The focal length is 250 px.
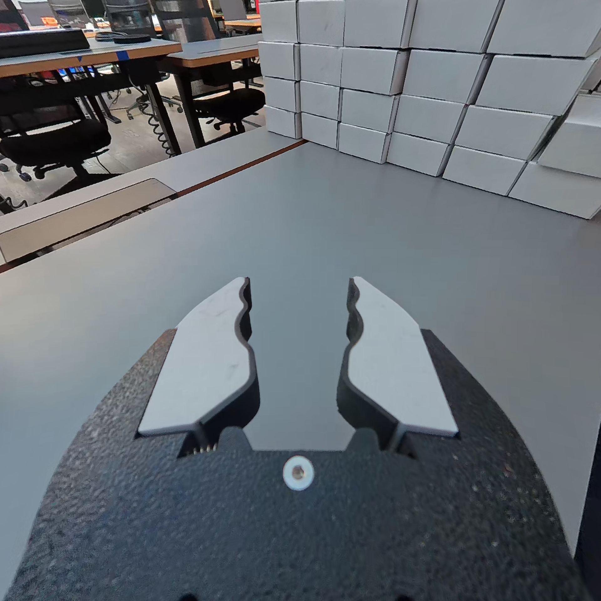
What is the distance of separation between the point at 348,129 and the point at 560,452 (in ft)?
1.85

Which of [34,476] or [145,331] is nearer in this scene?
[34,476]

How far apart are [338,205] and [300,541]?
42.3 cm

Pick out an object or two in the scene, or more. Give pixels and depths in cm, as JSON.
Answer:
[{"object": "grey worktop", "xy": [325, 211], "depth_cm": 40.0}]

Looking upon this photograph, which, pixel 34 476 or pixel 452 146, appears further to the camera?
pixel 452 146

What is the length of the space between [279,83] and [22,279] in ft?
1.92

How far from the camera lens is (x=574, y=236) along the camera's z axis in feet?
1.11

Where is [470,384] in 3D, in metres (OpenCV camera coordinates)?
(0.048, 0.024, 0.071)

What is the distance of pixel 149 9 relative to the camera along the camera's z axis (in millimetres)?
2720

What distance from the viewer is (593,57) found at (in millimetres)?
292

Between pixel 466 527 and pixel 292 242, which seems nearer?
pixel 466 527

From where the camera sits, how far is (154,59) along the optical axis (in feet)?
4.22

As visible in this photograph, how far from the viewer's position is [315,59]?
0.47 m

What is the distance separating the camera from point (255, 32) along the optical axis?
3.81 metres

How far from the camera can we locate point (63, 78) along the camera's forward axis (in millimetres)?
1153

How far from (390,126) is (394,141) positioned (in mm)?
27

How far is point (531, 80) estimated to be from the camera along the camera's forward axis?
319 millimetres

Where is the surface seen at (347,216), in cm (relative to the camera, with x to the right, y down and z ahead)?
(7.3, -13.0, 39.1)
